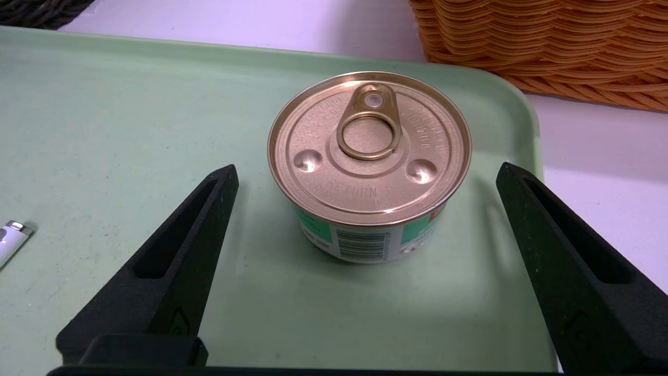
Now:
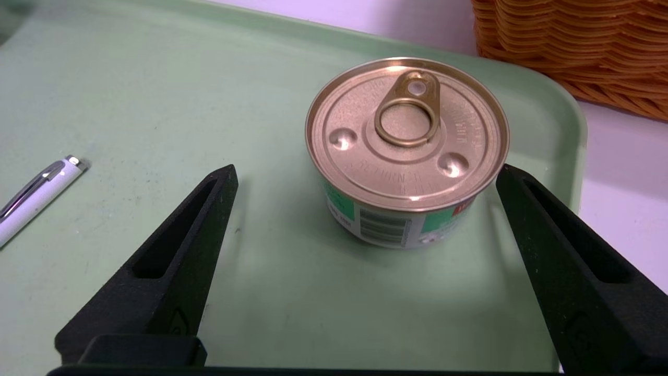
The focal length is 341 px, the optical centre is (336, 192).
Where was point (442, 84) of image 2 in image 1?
[398, 94]
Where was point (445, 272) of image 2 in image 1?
[431, 279]
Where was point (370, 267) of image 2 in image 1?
[355, 287]
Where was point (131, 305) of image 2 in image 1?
on the gripper
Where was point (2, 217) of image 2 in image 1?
out of view
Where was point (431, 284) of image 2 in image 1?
[419, 294]
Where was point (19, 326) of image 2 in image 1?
out of view
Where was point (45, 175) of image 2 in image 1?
out of view
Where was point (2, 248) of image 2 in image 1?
out of view
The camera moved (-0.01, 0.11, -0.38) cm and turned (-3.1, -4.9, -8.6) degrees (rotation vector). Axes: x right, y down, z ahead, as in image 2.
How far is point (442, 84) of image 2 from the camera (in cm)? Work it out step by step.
Match in image 1: (398, 94)
Lens distortion: small
Corrected for the turn = (398, 94) rotated by (3.1, 4.9, 8.6) degrees = (446, 84)
Disparity in x = 446 − 442 = 4 px, too small to triangulate
Depth ≈ 12.3 cm
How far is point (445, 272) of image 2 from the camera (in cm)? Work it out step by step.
Match in image 1: (431, 279)
Lens distortion: small
Corrected for the turn = (431, 279) rotated by (3.1, 4.9, 8.6) degrees = (449, 277)
Disparity in y = 277 − 272 = 5 px, too small to triangulate
Depth ≈ 13.6 cm
